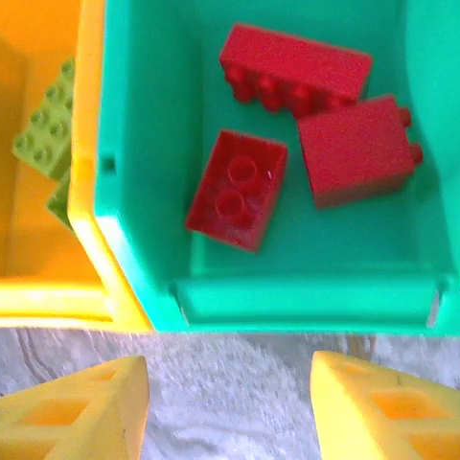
Where would you grab the orange-yellow bin at [4, 297], its left or right side, to pull it out toward the nearest side edge of the image?
Left.
Suppose the left side of the image were blacked out. Would the part of the green bin at [301, 299] be hidden?
No.
